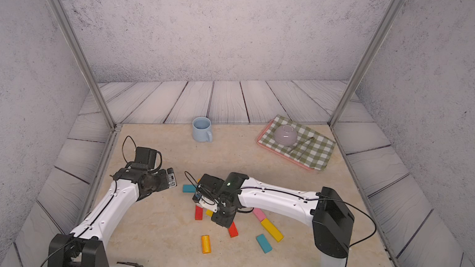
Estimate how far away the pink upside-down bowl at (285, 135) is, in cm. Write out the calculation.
Real size ≈ 11.1 cm
Endpoints: (277, 127), (293, 143)
Size in the image = √((293 − 277)² + (143 − 127)²) = 23 px
Focal length ≈ 230 px
Depth = focal length × real size ÷ size in the image = 230 × 11.1 ÷ 23 = 111.0 cm
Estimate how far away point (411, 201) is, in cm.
79.2
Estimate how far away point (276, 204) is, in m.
0.524
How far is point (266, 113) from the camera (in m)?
1.229
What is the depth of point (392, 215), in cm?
87.7
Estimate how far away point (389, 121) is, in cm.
88.5
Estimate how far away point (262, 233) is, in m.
0.867
